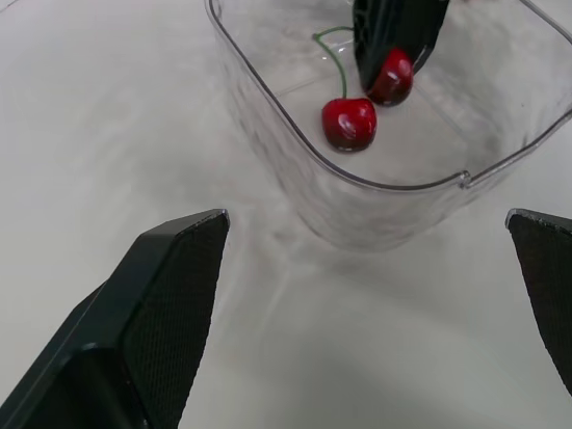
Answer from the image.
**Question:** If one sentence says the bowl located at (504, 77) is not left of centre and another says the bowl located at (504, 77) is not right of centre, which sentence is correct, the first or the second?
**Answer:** The first

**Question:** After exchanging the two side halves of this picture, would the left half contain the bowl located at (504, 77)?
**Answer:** Yes

